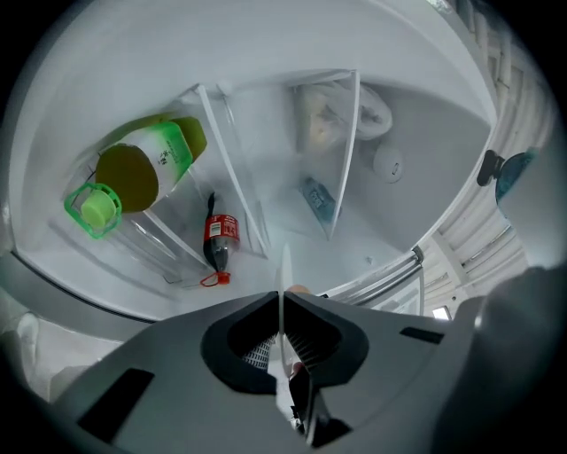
What distance separates the small red-labelled bottle at (x=220, y=241) from the camera? Roughly is fine.
Approx. 33 cm.
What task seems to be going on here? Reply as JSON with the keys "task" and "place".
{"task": "reaching in to pick up or put away an item", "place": "refrigerator"}
Along the viewing direction, how far away is the point at (x=219, y=262)? Roughly is fine.
Approx. 32 cm.
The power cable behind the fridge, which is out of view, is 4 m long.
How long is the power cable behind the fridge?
4 m long
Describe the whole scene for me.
A wide-angle camera above a grey gripper looks into a white fridge with clear shelves. A large bottle of yellowish liquid and a smaller bottle of dark drink lie on one side, with a plastic bag and a few other items further over. The edges of the view are dark and curved by the lens.
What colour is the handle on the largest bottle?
The handle is bright green.
Please compare the point at (x=279, y=209) and the point at (x=356, y=294) and say which is nearer to the camera.
The point at (x=356, y=294).
